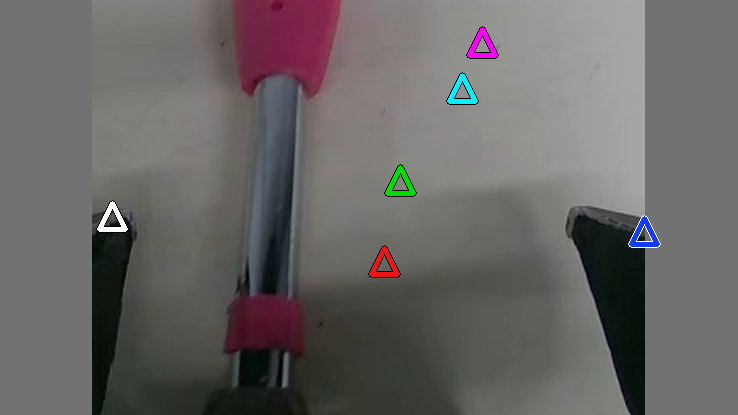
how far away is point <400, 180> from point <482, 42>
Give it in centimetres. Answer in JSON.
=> {"estimate_cm": 3.5}
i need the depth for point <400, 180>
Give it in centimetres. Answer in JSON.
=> {"estimate_cm": 11.6}
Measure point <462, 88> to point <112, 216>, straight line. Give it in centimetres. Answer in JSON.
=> {"estimate_cm": 7.0}
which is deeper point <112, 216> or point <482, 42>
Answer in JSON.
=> {"estimate": "point <482, 42>"}
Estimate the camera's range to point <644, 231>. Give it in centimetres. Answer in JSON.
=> {"estimate_cm": 8.7}
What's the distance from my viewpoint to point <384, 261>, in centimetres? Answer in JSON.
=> {"estimate_cm": 11.0}
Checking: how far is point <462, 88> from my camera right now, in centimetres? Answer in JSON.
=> {"estimate_cm": 12.4}
